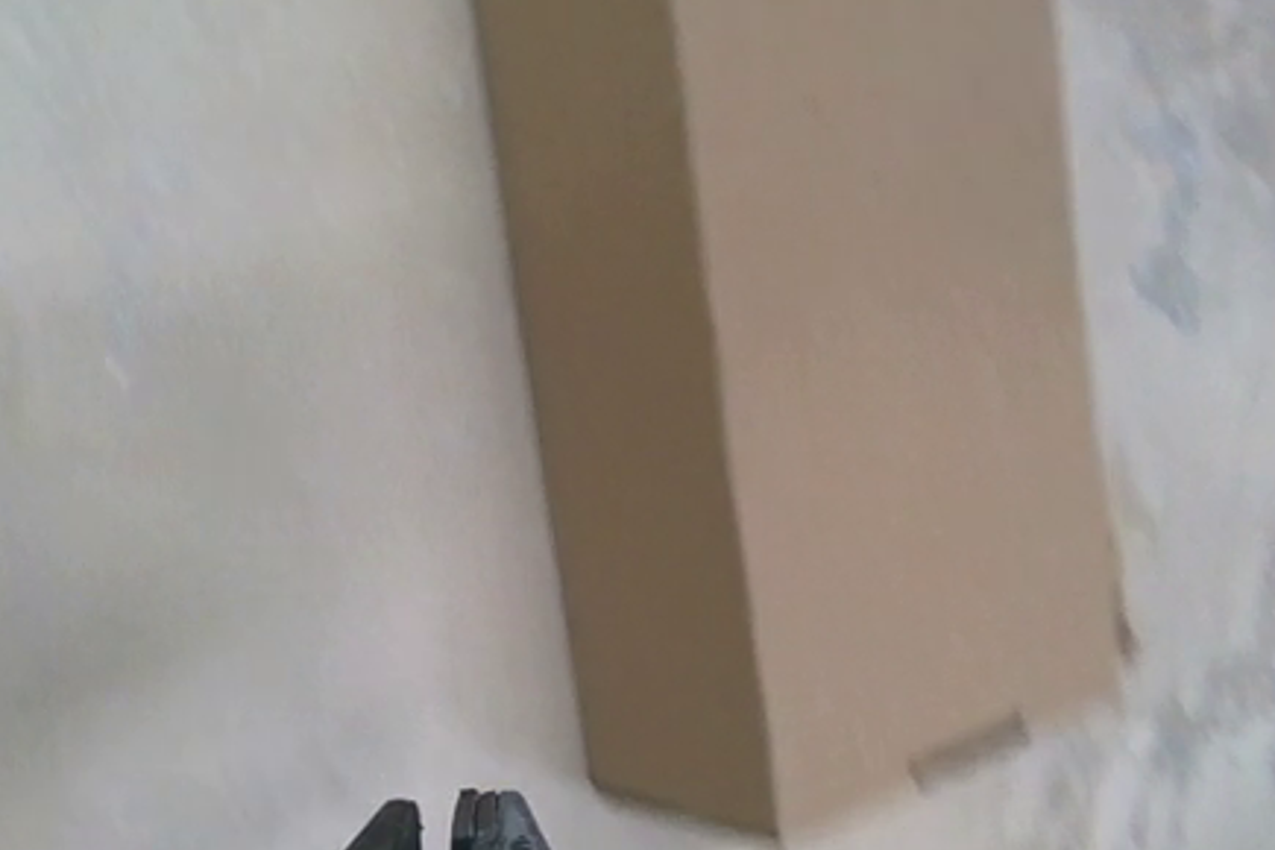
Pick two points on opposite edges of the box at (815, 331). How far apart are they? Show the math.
True size ≈ 10.0 cm
Edge pixels: (532, 372), (1078, 294)
Size in the image = √((1078 − 532)² + (372 − 294)²) = 552 px
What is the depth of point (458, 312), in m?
0.215
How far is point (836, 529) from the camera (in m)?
0.195
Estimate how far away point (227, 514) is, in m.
0.194
